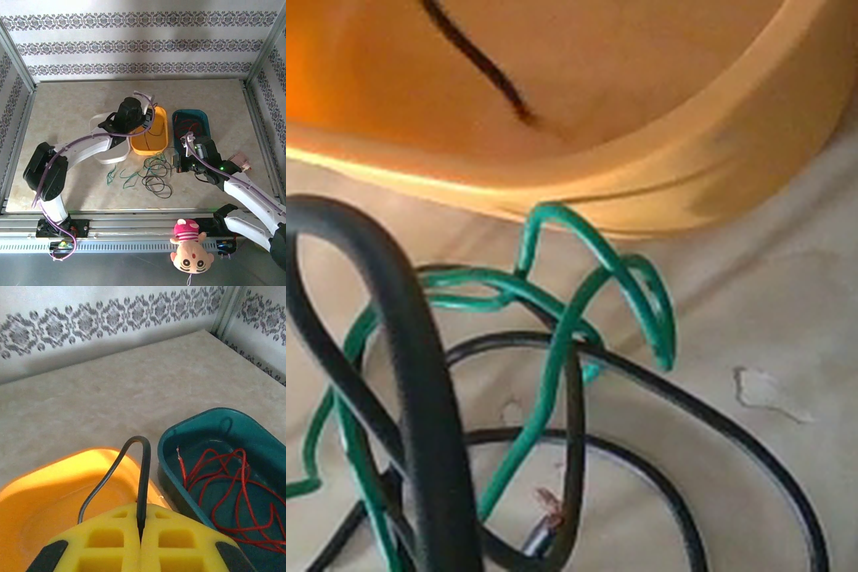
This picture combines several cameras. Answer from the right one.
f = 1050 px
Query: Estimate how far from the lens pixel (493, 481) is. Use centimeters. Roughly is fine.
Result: 22 centimeters
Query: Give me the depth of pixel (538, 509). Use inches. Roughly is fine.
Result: 9 inches
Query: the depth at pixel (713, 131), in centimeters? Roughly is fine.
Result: 16 centimeters
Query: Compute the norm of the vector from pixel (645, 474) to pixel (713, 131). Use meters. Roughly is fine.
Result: 0.08 meters
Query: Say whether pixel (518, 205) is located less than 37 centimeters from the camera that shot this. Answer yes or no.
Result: yes
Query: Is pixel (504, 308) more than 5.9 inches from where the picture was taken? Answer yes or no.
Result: yes
